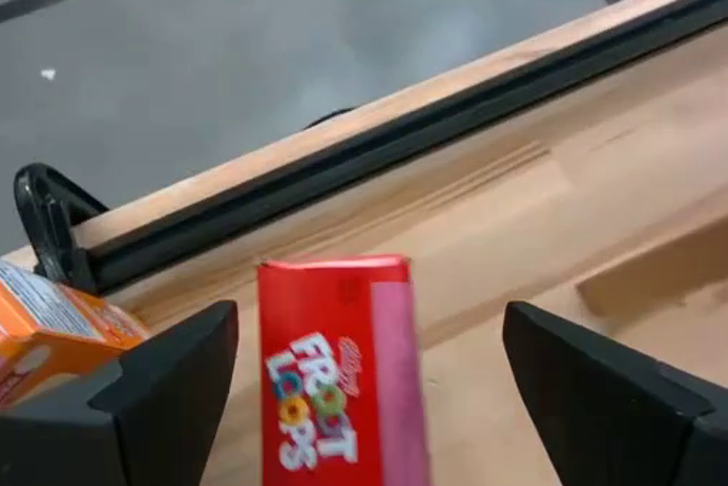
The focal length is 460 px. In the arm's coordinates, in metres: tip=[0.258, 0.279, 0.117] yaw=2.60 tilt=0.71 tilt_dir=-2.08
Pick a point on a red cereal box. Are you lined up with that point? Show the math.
Red cereal box: pixel (339, 375)
Spot straight below the gripper: (377, 324)
Error right in the image: about -0.009 m
Error up in the image: about -0.012 m
Image right, in the arm's axes = (cos(yaw), sin(yaw)) = (cos(2.60), sin(2.60)) = (-0.857, 0.516)
Image up, in the arm's axes = (-sin(yaw), cos(yaw)) = (-0.516, -0.857)
Move = error right * image right + error up * image up = -0.009 * (-0.857, 0.516) + (-0.012) * (-0.516, -0.857) = (0.014, 0.006) m
Target = tip + move = (0.258, 0.279) + (0.014, 0.006) = (0.272, 0.285) m
Length of the move = sqrt(0.014^2 + 0.006^2) = 0.015 m
Lined up (within 0.02 m)? 0.015 < 0.02, so yes
